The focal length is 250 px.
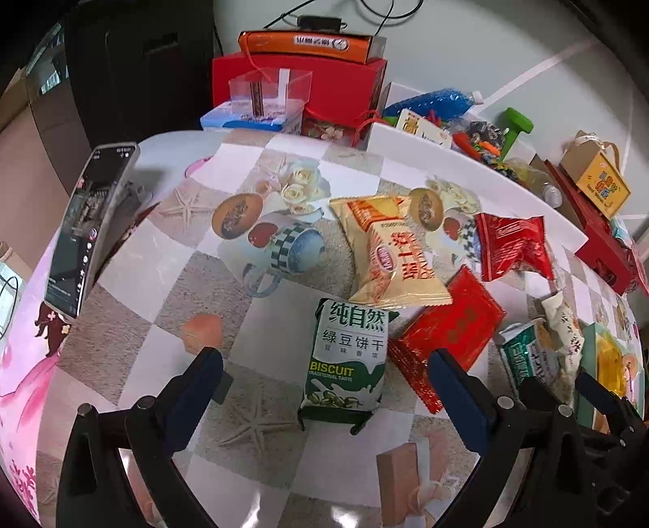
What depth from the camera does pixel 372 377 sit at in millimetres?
123

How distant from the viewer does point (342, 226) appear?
20.4 cm

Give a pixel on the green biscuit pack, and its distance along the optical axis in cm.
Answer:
(347, 362), 12.6 cm

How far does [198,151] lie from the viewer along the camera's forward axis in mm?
251

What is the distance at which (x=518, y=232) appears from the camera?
170mm

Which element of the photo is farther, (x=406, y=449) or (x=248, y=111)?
(x=248, y=111)

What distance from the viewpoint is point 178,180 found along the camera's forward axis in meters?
0.222

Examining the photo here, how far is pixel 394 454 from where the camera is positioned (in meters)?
0.122

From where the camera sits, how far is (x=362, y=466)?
117 millimetres

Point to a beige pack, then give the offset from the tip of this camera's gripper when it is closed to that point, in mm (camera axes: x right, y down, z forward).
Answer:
(392, 254), offset (42, -50, 16)

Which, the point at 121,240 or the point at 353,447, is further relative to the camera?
the point at 121,240

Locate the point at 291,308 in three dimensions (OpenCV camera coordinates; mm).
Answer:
(-22, 20, 165)

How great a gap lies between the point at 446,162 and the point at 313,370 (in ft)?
0.933

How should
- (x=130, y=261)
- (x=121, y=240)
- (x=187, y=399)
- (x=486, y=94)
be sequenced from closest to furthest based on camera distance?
1. (x=187, y=399)
2. (x=130, y=261)
3. (x=121, y=240)
4. (x=486, y=94)

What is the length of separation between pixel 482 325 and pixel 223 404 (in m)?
0.193

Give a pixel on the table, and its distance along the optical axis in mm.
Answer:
[134,260], 147 mm

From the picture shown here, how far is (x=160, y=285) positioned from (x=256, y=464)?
138 mm

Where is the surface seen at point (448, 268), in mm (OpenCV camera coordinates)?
(109, -10, 198)

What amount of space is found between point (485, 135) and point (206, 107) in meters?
0.566

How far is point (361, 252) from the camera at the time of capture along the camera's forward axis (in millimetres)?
168
